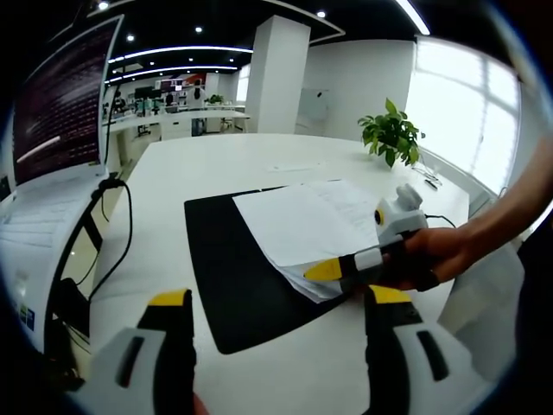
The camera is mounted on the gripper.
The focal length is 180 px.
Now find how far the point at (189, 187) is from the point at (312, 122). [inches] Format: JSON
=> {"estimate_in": 137.2}
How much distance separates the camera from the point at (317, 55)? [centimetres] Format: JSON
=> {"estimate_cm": 278.7}
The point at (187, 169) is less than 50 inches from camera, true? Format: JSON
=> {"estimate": true}
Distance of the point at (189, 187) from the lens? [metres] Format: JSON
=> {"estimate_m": 0.426}
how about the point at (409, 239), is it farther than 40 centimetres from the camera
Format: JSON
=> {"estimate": false}
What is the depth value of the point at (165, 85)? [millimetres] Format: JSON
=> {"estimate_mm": 3233}
